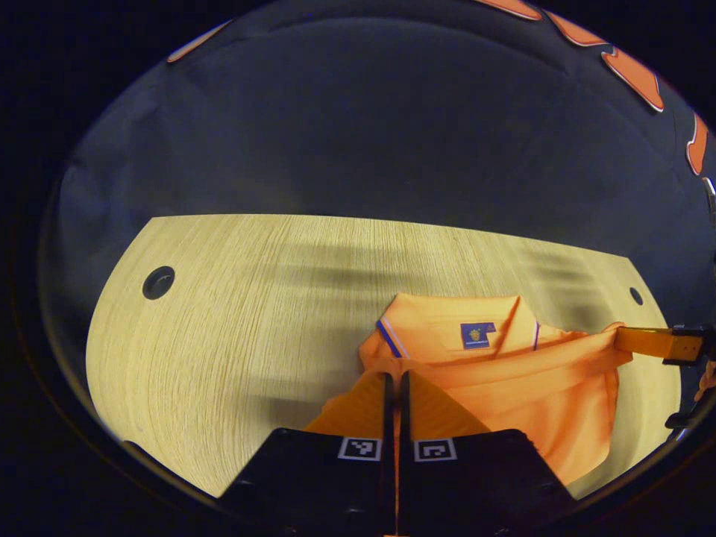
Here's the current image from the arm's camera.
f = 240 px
Input: distance camera the point at (553, 154)
(a) 40 millimeters (b) 19 millimeters (c) 87 millimeters (d) 187 millimeters
Output: d
Input: Need depth of the point at (203, 311) from the camera.
(a) 332 millimeters (b) 228 millimeters (c) 483 millimeters
Output: b
Input: What's the camera depth reading for the point at (468, 418)?
(a) 78 millimeters (b) 16 millimeters (c) 36 millimeters (d) 7 millimeters
Output: a
Input: depth of the point at (590, 328)
(a) 424 millimeters (b) 196 millimeters (c) 914 millimeters
Output: b
Input: From the viewpoint of this shot, is the point at (438, 212) under 490 millimeters away?
(a) Yes (b) No
Output: a
